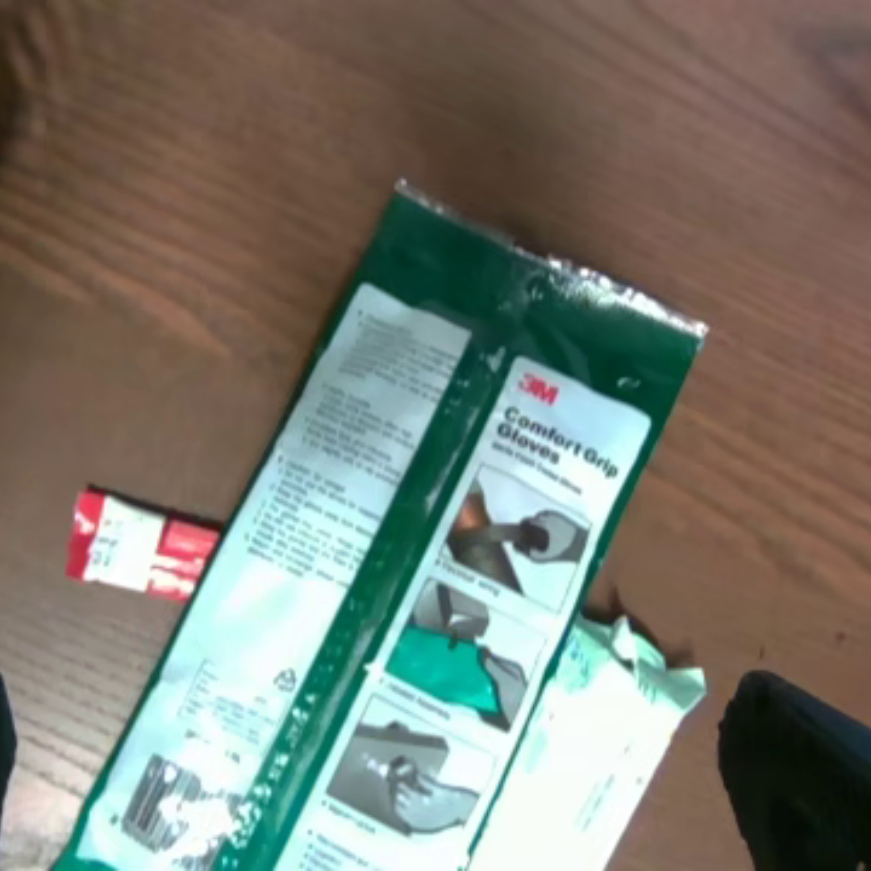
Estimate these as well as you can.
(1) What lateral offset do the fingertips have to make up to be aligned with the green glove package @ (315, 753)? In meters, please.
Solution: left: 0.016 m
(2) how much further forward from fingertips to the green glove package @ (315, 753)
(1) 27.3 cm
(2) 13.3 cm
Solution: (2) 13.3 cm
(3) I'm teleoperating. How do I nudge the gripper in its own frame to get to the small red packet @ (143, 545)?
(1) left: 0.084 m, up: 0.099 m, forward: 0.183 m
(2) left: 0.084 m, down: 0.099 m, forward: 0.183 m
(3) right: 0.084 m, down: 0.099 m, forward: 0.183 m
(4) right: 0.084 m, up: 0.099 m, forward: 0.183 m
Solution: (2) left: 0.084 m, down: 0.099 m, forward: 0.183 m
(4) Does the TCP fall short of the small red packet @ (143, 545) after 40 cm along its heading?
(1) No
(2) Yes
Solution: (1) No
